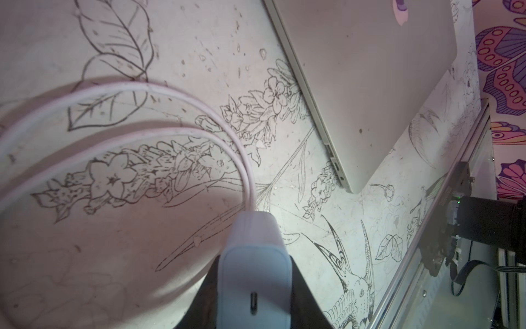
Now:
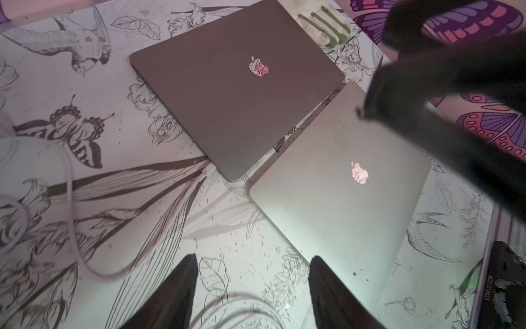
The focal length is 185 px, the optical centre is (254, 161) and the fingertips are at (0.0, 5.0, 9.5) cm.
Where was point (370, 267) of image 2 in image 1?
[377, 133]
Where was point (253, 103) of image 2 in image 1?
out of view
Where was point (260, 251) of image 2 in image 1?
[231, 37]
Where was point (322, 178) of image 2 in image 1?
out of view
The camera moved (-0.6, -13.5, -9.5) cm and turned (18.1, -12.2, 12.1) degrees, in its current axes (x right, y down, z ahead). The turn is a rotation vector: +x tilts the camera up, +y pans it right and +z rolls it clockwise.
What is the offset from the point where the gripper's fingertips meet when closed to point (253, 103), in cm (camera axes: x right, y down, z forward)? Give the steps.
Match in image 1: out of view, so can't triangulate
Depth: about 27.7 cm
Right of the camera: about -0.1 cm
Down from the camera: about -8.2 cm
Offset = (right, down, depth) - fingertips = (-0.1, -8.2, 27.7) - (0.0, 5.0, 9.5) = (-0.1, -13.2, 18.2) cm
Is that point where the fingertips would close? no
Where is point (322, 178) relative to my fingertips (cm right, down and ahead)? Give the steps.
Match in image 1: out of view, so can't triangulate
Depth: about 27.1 cm
Right of the camera: about 10.1 cm
Down from the camera: about 2.2 cm
Offset = (right, down, depth) - fingertips = (10.1, 2.2, 27.1) - (0.0, 5.0, 9.5) = (10.1, -2.8, 17.6) cm
Is that point where the fingertips would close? no
